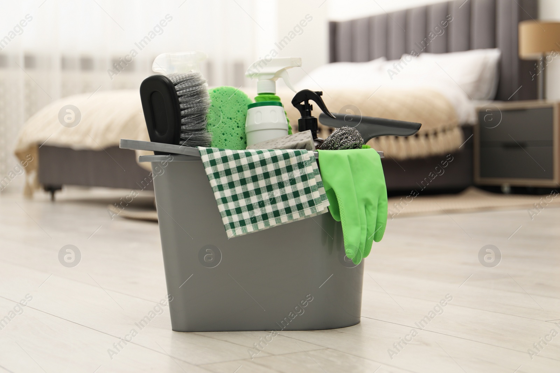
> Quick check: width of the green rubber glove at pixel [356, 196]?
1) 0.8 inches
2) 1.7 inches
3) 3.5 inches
3
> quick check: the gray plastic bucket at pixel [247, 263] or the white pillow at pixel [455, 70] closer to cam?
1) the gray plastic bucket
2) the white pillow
1
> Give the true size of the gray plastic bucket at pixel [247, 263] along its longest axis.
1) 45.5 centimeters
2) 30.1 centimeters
1
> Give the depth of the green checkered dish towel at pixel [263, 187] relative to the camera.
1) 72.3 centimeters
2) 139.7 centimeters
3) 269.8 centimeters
2
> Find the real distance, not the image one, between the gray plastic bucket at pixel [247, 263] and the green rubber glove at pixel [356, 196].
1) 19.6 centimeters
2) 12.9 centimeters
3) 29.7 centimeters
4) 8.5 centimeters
1
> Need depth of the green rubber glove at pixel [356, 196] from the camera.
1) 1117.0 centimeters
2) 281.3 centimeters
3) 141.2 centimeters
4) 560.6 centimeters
3
